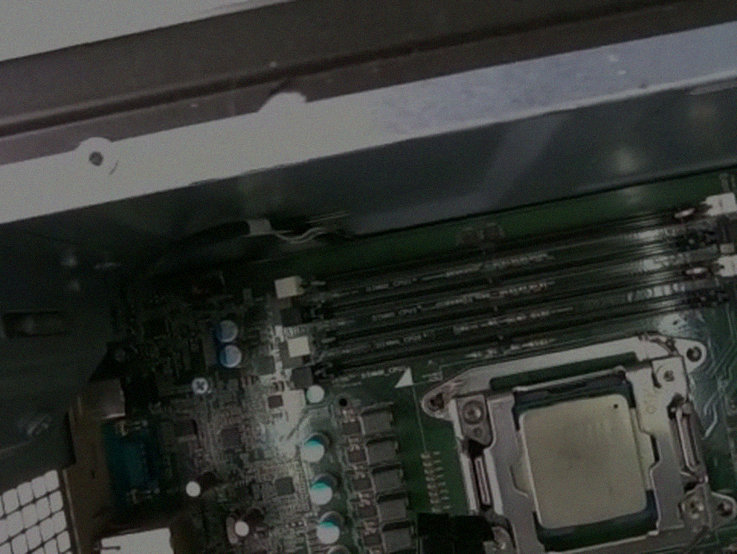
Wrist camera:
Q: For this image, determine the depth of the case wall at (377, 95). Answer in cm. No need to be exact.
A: 7
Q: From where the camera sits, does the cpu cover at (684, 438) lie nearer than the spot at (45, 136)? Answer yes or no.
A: No.
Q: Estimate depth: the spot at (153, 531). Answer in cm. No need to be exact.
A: 19
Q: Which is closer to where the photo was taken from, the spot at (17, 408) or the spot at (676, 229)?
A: spot at (17, 408)
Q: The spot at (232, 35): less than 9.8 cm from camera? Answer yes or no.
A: Yes.
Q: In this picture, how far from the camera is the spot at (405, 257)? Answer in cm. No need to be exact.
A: 22
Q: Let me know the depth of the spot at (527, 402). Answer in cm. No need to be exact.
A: 21
